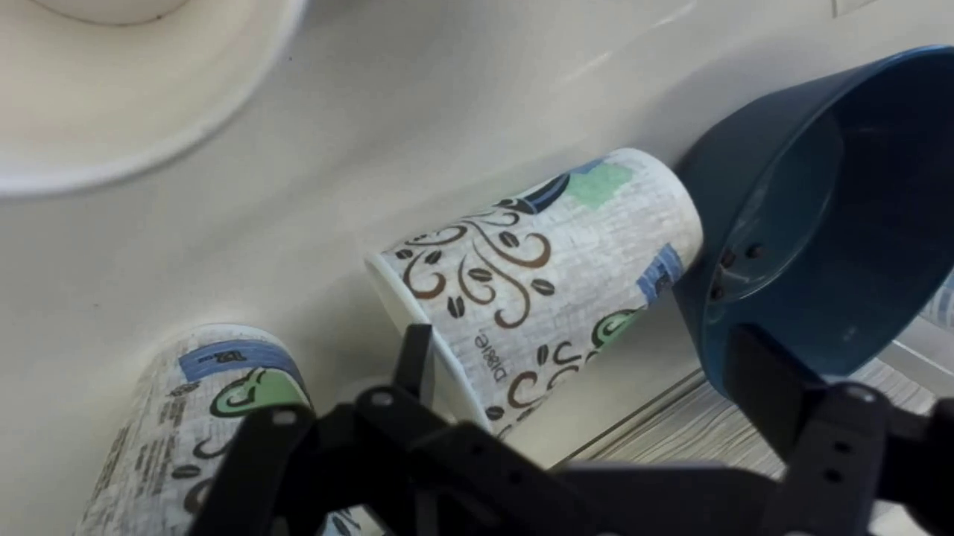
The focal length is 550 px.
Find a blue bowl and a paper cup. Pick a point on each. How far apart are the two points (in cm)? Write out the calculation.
Blue bowl: pixel (816, 176), depth ≈ 30.8 cm
Paper cup: pixel (528, 280), depth ≈ 18.4 cm
Gap in the image plane ≈ 18.3 cm
Depth gap = 30.8 - 18.4 = 12.4 cm
Straight-line distance = √(gap in the image plane² + depth gap²) = √(18.3² + 12.4²) = 22.1 cm
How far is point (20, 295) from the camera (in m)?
0.19
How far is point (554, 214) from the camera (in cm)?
19.8
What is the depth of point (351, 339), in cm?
24.8
